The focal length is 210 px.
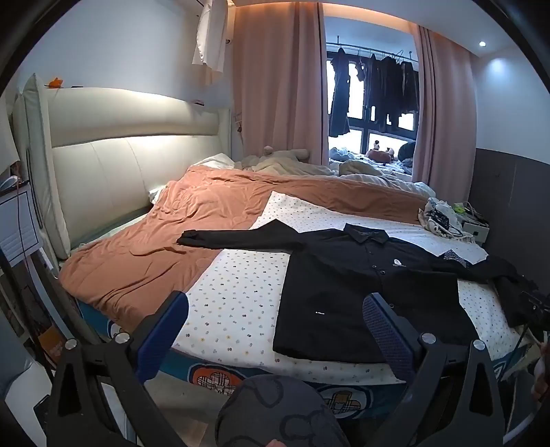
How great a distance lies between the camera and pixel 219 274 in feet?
1.662

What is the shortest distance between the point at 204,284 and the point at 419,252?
70.6cm

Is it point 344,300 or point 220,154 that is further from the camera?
point 220,154

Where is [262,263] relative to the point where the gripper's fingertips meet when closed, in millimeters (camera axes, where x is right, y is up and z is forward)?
(-30, -50, 440)

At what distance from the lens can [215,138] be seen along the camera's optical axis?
162.2 centimetres

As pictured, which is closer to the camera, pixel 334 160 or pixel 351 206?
pixel 351 206

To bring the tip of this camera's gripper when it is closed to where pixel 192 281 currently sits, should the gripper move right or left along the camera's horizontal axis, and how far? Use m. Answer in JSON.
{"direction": "left", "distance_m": 0.190}

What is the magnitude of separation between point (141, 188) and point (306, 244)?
797mm

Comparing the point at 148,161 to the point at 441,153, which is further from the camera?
the point at 441,153

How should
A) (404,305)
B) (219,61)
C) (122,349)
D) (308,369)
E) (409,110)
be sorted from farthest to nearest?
(409,110)
(219,61)
(404,305)
(308,369)
(122,349)

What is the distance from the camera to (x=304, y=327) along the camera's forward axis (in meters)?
0.352

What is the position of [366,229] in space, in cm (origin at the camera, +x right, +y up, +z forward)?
(38.9, 1.4, 81.8)

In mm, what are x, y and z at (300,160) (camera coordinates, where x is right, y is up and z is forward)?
(243, 639, 1771)

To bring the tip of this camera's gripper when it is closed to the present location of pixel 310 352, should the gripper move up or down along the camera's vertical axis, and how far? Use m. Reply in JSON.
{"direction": "down", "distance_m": 0.157}

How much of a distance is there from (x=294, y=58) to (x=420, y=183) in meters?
1.509

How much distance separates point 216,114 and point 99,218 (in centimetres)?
139.3

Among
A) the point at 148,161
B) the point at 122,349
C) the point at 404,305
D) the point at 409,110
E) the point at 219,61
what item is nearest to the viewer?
the point at 122,349

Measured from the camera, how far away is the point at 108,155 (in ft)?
2.051

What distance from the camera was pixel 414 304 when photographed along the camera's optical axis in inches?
15.23

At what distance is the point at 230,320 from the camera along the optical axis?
365 millimetres

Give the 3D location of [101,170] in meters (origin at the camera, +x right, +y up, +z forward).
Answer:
(-0.678, 0.245, 0.600)

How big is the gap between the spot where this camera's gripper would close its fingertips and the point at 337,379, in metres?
0.265

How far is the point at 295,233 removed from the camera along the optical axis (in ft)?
2.294

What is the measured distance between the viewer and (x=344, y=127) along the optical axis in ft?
6.293

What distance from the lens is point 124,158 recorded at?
2.361 ft

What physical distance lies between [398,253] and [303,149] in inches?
53.95

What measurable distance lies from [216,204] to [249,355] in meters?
0.733
